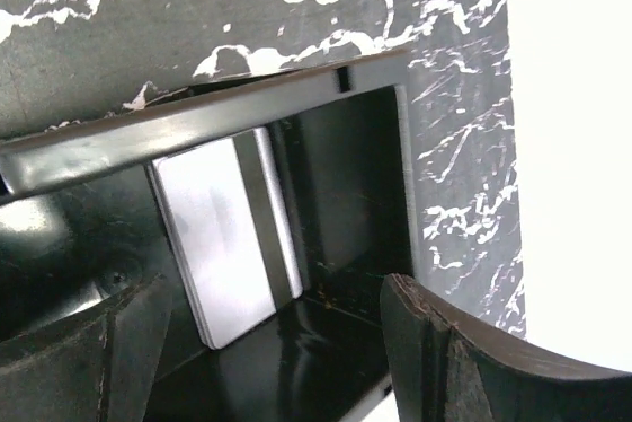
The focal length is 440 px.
Ignoring left-right and up-down, how far ahead of the fingers along the gripper's pointing direction is the white VIP credit card in millimeters? Number only.
Answer:
46
Which direction and how far sideways to align the fingertips with the white VIP credit card in millimeters? Number only. Use signs: + is left.
Answer:
24
